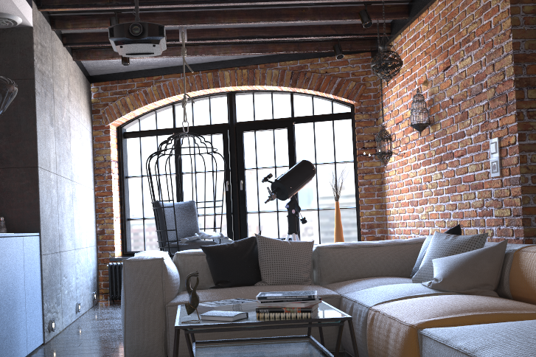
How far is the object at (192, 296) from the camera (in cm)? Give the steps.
Opposite edges: (196, 271), (196, 321)
Physical size: about 21.8 cm
Size in the image = 321 - 271 = 50 px
Focal length: about 650 px
Depth = focal length * physical size / size in the image = 650 * 21.8 / 50 = 283.4 cm
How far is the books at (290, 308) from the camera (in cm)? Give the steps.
Opposite edges: (256, 307), (318, 307)
Physical size: about 28.0 cm
Size in the image = 318 - 256 = 62 px
Depth = focal length * physical size / size in the image = 650 * 28.0 / 62 = 293.5 cm
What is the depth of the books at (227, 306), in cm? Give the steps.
Opposite edges: (198, 304), (257, 305)
Physical size: about 29.3 cm
Size in the image = sqrt((257 - 198)^2 + (305 - 304)^2) = 59 px
Depth = focal length * physical size / size in the image = 650 * 29.3 / 59 = 322.8 cm
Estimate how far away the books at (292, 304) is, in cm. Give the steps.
Opposite edges: (256, 305), (320, 303)
Physical size: about 28.9 cm
Size in the image = sqrt((320 - 256)^2 + (305 - 303)^2) = 64 px
Depth = focal length * physical size / size in the image = 650 * 28.9 / 64 = 293.5 cm
